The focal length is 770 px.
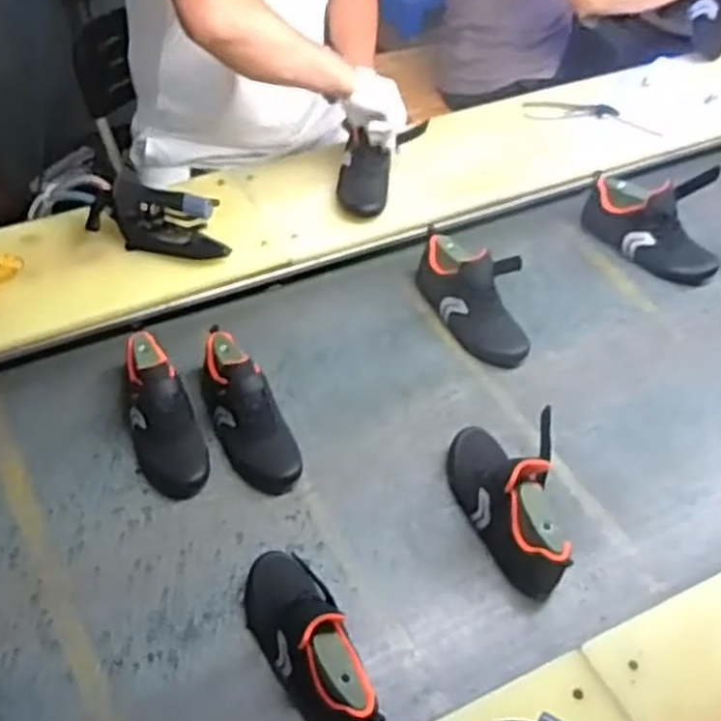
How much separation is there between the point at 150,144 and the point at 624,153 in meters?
0.91

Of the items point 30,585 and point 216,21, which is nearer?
point 30,585

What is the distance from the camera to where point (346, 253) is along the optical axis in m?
1.36

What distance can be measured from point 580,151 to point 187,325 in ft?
2.83

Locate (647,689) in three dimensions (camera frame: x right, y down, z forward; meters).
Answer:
(0.333, 0.385, 0.846)

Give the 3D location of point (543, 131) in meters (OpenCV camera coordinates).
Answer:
(0.359, -0.429, 1.643)

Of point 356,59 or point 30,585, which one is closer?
point 30,585

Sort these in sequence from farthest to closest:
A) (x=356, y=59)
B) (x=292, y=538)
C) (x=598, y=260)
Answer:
(x=356, y=59)
(x=598, y=260)
(x=292, y=538)

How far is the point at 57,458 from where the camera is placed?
106.7 centimetres

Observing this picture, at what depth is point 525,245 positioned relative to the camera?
144.9 centimetres

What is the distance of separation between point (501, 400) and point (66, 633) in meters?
0.71

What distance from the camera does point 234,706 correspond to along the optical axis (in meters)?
0.85

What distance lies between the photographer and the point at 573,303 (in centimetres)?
136.7

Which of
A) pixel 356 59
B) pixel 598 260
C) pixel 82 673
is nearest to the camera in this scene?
pixel 82 673

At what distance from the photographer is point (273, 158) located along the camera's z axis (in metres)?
1.54

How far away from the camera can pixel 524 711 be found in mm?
810

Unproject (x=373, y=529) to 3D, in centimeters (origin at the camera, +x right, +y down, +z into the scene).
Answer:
(1.8, 23.7, 102.7)

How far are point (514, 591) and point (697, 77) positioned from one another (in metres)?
1.32

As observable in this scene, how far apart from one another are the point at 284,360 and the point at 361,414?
155 mm

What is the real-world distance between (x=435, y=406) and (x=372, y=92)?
53.3 centimetres

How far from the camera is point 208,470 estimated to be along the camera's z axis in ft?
3.46

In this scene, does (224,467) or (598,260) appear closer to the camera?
(224,467)

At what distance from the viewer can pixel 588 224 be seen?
58.24 inches
